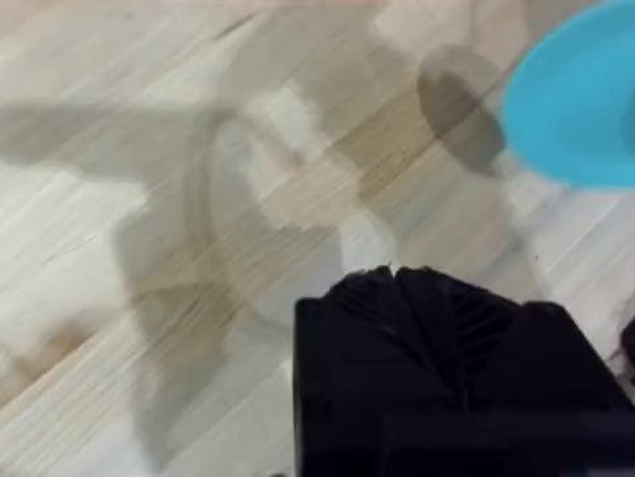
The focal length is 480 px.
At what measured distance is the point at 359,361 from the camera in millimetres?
141

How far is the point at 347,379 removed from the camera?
0.440 feet

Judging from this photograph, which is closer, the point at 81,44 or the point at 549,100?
the point at 81,44

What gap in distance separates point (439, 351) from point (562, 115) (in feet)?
0.642

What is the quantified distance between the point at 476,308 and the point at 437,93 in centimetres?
21.4

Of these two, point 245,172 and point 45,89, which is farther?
point 245,172

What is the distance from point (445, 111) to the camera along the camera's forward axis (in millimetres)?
347

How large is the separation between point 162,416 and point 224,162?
0.514 feet

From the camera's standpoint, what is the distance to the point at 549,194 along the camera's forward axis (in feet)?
1.291

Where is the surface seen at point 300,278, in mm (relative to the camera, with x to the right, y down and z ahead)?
(-11, 26, 312)

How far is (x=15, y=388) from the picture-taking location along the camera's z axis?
0.249 m

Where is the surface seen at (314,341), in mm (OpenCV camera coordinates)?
(-1, 32, 148)

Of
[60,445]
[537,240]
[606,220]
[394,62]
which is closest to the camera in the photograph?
[60,445]

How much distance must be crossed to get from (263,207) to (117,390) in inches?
5.42

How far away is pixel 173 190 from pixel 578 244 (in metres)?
0.328

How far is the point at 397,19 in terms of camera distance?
0.324 meters

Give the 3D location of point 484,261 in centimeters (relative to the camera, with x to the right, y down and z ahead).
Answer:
(12.5, 1.8, 37.2)

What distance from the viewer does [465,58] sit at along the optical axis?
35.0cm

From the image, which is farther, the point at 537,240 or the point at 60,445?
the point at 537,240

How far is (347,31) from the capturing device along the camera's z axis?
1.017 feet

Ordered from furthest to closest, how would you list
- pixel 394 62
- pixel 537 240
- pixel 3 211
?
1. pixel 537 240
2. pixel 394 62
3. pixel 3 211

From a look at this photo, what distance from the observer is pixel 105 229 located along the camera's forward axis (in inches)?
10.25

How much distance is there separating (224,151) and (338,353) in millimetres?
175
